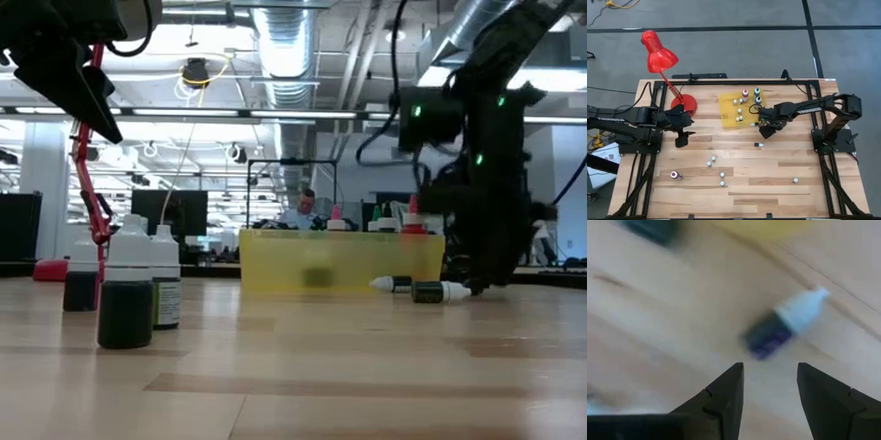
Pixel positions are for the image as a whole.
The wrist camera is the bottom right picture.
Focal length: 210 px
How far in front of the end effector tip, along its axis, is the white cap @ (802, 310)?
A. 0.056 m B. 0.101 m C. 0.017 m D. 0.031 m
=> C. 0.017 m
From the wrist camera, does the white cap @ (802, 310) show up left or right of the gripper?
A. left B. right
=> B. right
